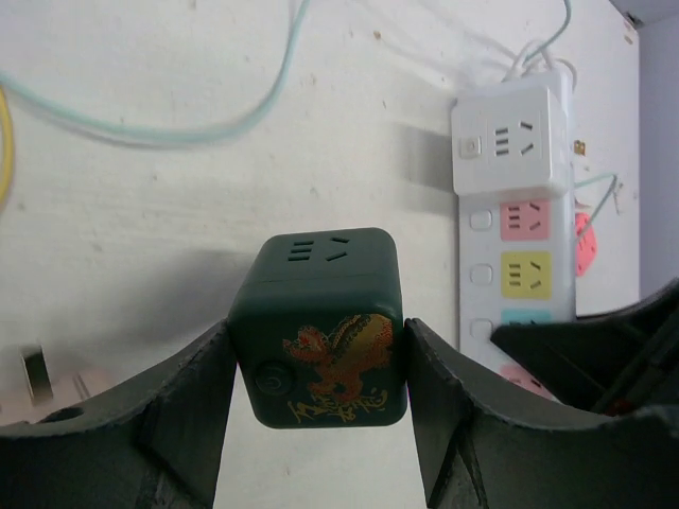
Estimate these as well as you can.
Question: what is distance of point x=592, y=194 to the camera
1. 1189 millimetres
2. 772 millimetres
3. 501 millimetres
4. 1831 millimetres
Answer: 3

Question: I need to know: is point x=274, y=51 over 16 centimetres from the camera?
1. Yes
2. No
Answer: 1

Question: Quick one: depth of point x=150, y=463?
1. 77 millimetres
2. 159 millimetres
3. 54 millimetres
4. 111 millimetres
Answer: 1

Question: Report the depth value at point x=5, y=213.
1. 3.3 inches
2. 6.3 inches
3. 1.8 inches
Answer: 2

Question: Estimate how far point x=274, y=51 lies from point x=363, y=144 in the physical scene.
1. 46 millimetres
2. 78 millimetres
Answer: 2

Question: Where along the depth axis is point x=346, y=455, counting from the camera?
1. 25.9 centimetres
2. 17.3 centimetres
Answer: 1

